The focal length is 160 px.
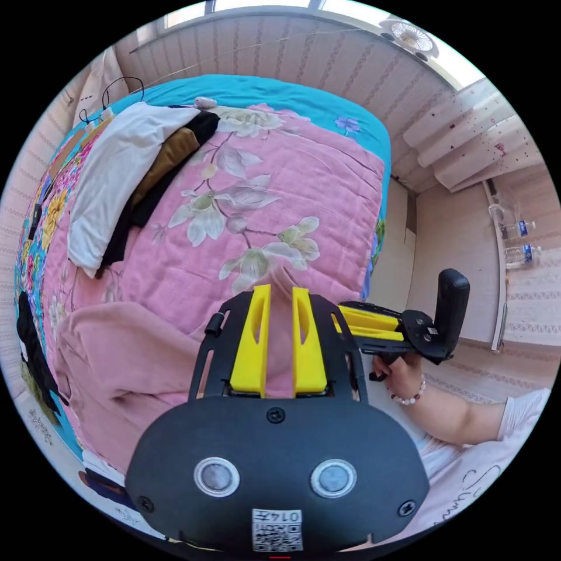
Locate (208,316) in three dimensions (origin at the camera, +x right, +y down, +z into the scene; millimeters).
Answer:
(-109, 44, 223)

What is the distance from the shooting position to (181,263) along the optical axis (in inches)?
8.96

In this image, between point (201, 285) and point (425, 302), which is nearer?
point (201, 285)

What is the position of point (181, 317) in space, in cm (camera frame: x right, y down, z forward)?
(-15.3, 4.8, 21.9)

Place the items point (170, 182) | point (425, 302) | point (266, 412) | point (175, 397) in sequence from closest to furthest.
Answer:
point (266, 412) < point (175, 397) < point (170, 182) < point (425, 302)

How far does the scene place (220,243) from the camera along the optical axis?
0.242 metres

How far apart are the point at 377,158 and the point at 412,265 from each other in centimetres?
114.0

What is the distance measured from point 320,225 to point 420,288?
4.004ft

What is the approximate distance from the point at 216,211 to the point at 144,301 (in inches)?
7.65

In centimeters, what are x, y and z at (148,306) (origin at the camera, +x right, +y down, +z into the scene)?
(-21.7, 3.3, 21.1)

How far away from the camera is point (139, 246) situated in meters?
0.236

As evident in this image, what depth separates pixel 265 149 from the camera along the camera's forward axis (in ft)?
0.873

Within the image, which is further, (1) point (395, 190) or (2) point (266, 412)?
(1) point (395, 190)

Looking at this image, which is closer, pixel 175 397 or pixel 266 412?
pixel 266 412

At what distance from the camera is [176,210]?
0.800 ft

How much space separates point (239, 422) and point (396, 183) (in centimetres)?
179.5

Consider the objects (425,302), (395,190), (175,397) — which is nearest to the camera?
(175,397)

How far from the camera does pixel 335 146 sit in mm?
279

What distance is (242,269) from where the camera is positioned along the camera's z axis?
233 millimetres

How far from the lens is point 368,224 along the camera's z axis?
0.919 feet

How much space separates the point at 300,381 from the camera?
63 millimetres

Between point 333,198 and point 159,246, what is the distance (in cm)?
32.5

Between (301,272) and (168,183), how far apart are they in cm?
31.4
